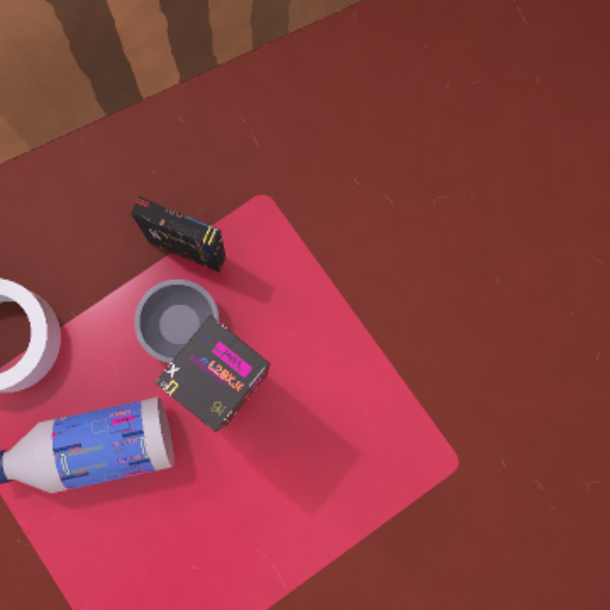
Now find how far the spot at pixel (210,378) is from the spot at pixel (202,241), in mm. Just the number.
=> 136
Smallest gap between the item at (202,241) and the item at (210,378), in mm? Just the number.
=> 66
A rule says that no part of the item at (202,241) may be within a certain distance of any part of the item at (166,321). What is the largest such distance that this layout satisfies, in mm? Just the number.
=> 24
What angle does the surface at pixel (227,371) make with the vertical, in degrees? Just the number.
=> 90
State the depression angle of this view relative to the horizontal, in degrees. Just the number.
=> 81
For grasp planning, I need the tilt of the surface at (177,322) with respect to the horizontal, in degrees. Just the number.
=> 0
